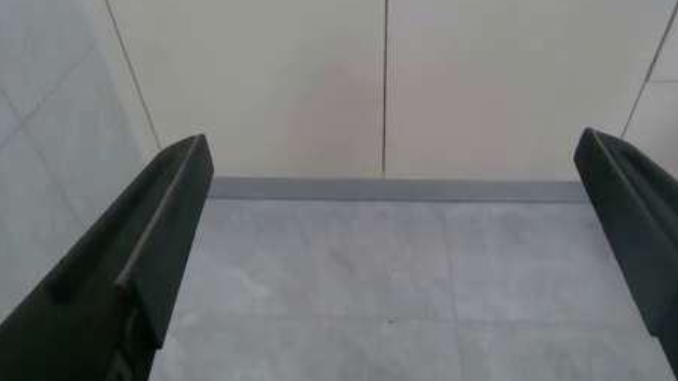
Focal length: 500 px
<question>Please report how much more distance separates the camera from the grey floor at (361, 302) than from the double doors at (384, 29).</question>
<answer>0.155 m</answer>
<question>Between the double doors at (384, 29) and the grey floor at (361, 302), how far is it?</question>
<answer>0.451 m</answer>
<question>Tell me if the surface at (281, 47) is beyond 0.5 m from the camera. Answer yes or no.</question>
<answer>yes</answer>
<question>Say which is more distant from the camera: the surface at (504, 351) or the surface at (381, 270).</question>
<answer>the surface at (381, 270)</answer>
